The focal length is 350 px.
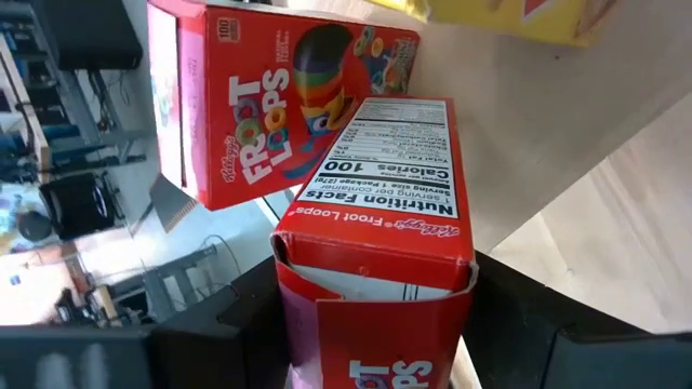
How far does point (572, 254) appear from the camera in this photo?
0.296 metres

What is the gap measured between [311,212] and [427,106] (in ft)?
0.273

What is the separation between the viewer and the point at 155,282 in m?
2.851

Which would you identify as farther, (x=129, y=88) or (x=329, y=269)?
(x=129, y=88)

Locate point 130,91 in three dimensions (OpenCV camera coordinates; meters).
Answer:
(-2.102, -1.024, 3.345)

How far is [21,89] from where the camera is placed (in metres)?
2.592

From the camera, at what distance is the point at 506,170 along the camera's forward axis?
171 millimetres

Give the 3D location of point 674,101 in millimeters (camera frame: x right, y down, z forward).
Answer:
(117, -35, 125)

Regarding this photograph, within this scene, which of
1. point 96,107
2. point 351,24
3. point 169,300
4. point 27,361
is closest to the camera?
point 27,361

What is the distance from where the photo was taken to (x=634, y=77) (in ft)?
0.427

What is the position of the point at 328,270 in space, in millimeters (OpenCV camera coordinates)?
(-4, 14, 69)

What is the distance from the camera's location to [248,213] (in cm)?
238.1

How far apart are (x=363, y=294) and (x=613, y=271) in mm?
299

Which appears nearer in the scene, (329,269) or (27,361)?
(27,361)

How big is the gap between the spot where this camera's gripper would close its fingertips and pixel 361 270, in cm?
4.4

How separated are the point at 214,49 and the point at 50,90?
3969 millimetres

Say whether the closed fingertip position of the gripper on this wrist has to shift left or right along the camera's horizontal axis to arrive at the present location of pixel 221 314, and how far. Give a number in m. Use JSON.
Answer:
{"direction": "left", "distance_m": 0.033}

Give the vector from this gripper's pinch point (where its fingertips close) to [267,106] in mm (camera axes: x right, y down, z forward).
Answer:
(-41, -54, 24)

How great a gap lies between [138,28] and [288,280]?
362.6cm

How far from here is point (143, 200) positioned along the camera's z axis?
3.803 m

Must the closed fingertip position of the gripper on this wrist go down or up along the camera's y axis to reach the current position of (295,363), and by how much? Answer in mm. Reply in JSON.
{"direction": "down", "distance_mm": 20}

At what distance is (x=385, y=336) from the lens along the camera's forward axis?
0.069 metres

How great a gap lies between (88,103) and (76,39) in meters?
0.705

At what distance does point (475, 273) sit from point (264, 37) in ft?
0.338

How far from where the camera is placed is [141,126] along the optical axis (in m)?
3.363

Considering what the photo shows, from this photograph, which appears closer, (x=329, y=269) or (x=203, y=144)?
(x=329, y=269)

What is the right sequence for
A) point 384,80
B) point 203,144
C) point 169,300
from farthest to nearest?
point 169,300, point 384,80, point 203,144
